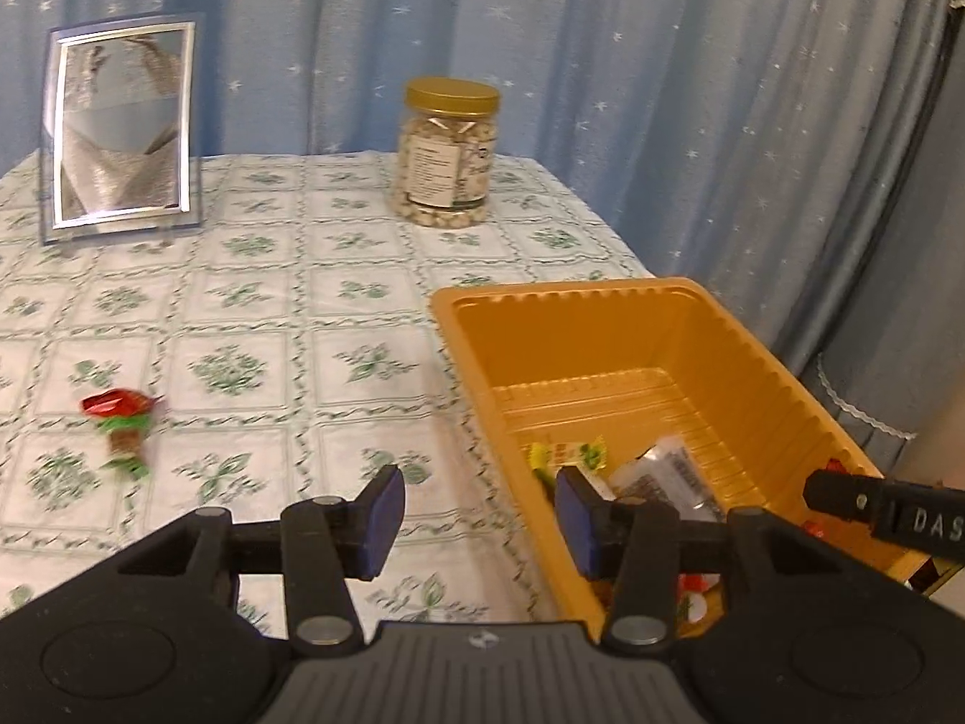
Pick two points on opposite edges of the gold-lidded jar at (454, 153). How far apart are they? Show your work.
Physical span ≈ 9.3 cm
Edges: (399, 146), (492, 159)
Span in pixels = √((492 - 399)² + (159 - 146)²) = 94 px
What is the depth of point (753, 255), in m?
1.147
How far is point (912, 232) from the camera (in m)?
0.863
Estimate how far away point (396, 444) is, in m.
0.305
